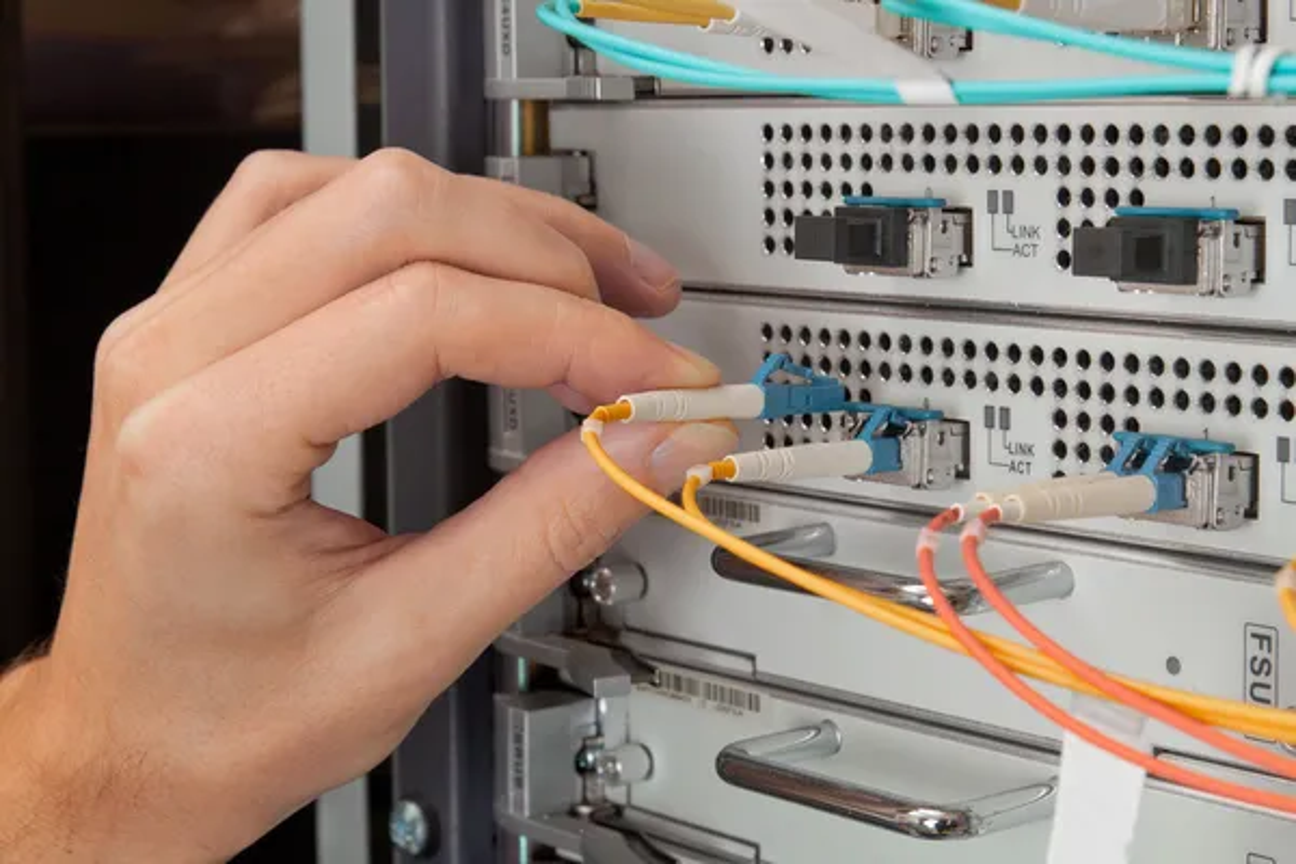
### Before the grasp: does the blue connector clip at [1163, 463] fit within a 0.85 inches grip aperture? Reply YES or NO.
YES

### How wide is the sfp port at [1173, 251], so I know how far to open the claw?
~0.5 inches

